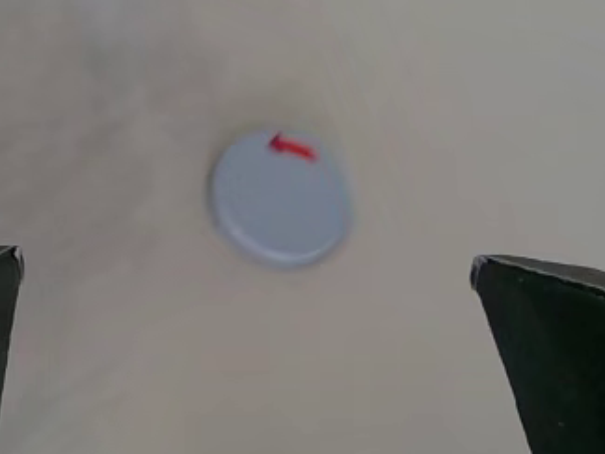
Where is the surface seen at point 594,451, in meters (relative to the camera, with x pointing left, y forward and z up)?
(-0.030, 0.083, -0.023)

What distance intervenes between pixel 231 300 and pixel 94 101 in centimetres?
8.4

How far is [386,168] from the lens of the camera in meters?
0.28

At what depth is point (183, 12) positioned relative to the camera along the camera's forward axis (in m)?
0.28

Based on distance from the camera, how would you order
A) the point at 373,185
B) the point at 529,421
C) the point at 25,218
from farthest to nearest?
the point at 373,185
the point at 25,218
the point at 529,421

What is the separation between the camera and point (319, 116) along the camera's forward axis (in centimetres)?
28.1

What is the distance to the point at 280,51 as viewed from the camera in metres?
0.29

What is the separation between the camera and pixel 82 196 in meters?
0.23

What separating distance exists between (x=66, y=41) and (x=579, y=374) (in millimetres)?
219

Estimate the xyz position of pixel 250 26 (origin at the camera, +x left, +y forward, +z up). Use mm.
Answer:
(21, 287, 79)

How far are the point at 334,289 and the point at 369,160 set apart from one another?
56mm

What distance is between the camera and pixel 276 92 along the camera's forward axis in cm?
27.9

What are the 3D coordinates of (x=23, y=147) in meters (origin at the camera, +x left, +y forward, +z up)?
(0.092, 0.230, 0.026)

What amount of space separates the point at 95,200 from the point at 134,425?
0.07m

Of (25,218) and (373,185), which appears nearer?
(25,218)

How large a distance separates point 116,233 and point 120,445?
66 mm

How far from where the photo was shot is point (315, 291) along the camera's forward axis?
0.25 m

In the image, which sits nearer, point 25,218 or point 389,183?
point 25,218

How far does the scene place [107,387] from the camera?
21.2 centimetres

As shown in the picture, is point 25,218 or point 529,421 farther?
point 25,218

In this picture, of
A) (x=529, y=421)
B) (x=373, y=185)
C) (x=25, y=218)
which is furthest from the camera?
(x=373, y=185)

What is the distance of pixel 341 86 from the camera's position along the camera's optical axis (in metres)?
0.29

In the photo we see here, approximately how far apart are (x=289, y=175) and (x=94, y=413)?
0.349 feet
